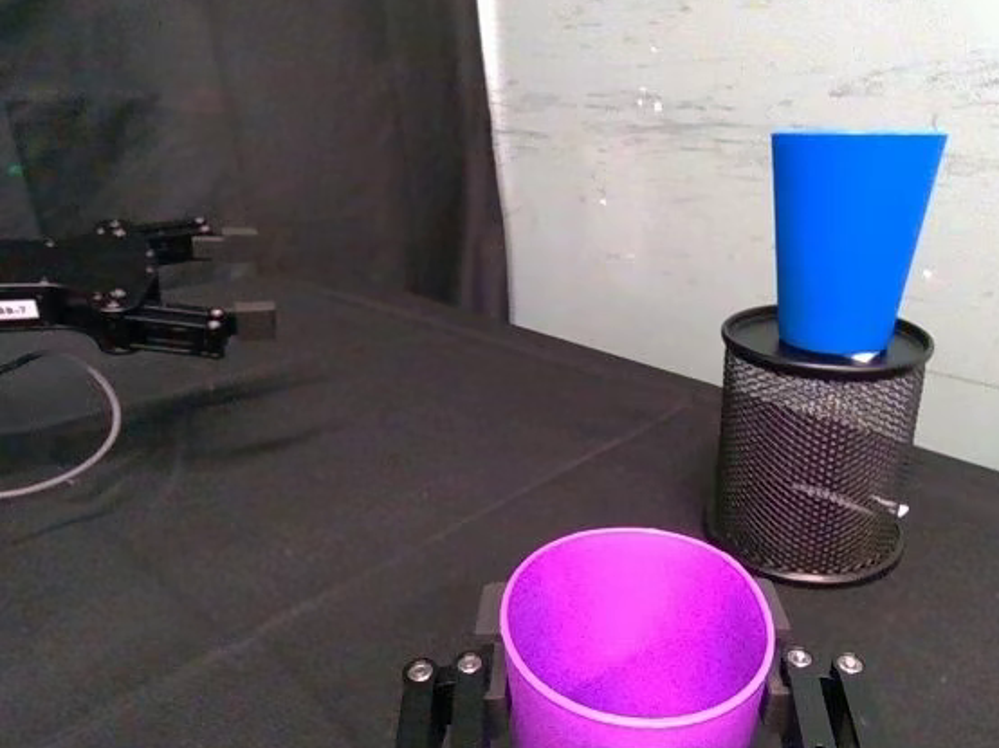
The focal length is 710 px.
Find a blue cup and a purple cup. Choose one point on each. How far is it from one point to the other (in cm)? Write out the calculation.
Blue cup: at (848, 244), depth ≈ 25.9 cm
Purple cup: at (635, 658), depth ≈ 16.8 cm
Difference in the image plane ≈ 14.4 cm
Depth difference = 25.9 - 16.8 = 9.1 cm
Total distance = sqrt(difference in the image plane^2 + depth difference^2) = sqrt(14.4^2 + 9.1^2) = 17.0 cm
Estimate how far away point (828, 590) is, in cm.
29.5
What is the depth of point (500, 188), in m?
1.052
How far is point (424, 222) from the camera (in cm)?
97.4
